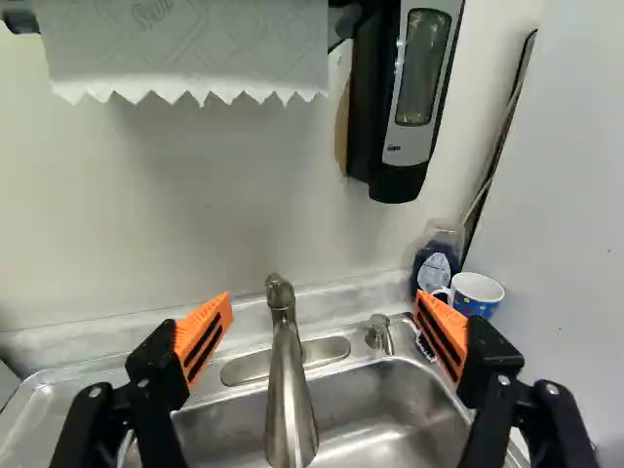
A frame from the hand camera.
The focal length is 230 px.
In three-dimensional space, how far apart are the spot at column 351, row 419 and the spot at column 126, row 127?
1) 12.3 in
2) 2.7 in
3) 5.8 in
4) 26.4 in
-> 4
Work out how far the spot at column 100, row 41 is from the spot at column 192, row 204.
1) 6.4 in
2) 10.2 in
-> 2
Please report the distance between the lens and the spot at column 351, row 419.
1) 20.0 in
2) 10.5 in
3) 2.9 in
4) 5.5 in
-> 1
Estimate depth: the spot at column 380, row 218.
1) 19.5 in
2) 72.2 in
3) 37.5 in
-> 1
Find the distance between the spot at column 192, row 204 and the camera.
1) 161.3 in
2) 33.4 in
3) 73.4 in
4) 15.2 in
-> 4
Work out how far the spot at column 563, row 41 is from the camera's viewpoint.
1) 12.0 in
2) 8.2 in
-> 1
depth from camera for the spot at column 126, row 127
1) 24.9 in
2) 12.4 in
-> 2
